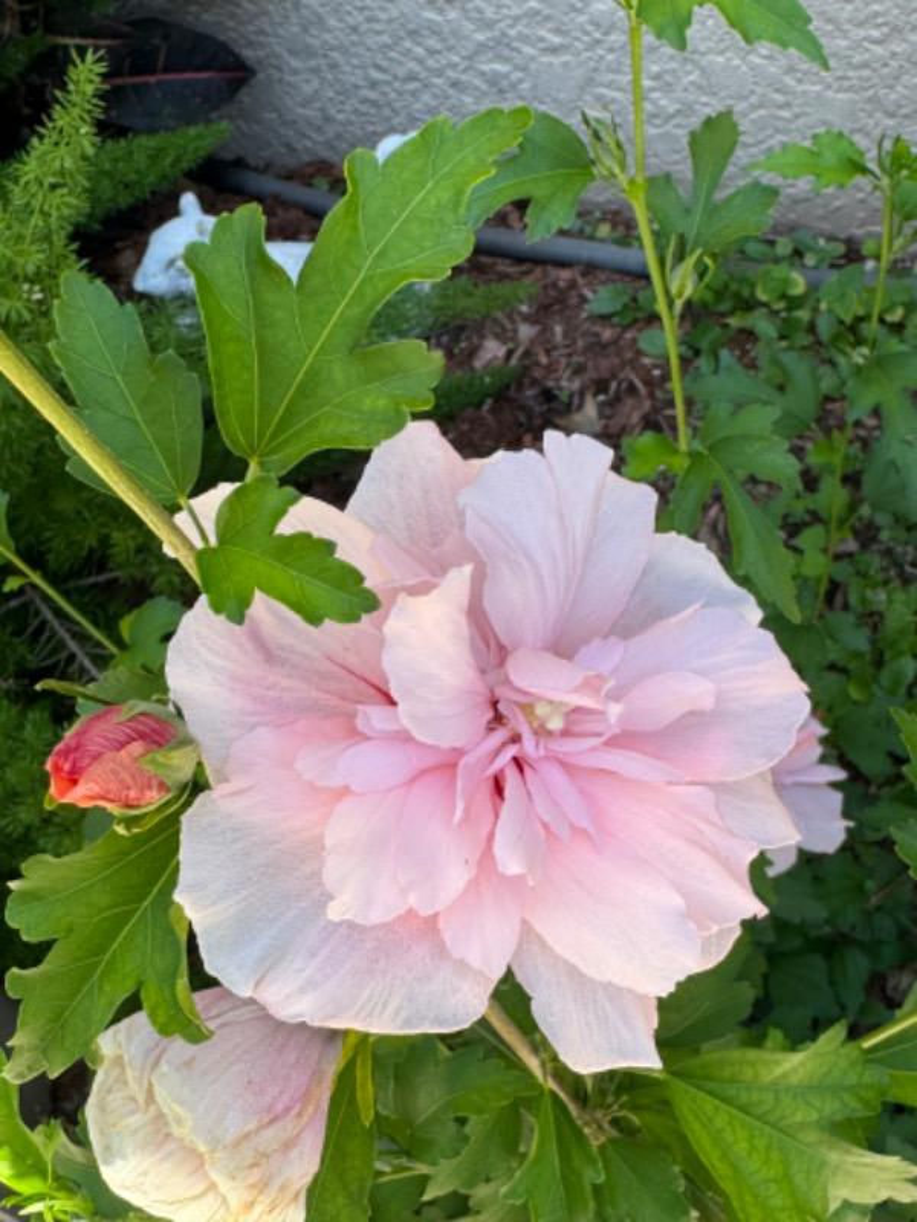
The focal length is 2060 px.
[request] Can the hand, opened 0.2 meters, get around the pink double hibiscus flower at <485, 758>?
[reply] Yes.
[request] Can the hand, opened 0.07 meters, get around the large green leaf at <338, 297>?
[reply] Yes.
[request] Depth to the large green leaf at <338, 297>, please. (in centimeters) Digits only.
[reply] 33.8
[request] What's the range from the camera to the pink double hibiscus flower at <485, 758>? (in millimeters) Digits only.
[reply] 330
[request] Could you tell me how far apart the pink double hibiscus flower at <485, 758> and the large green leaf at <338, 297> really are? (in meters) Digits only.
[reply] 0.079
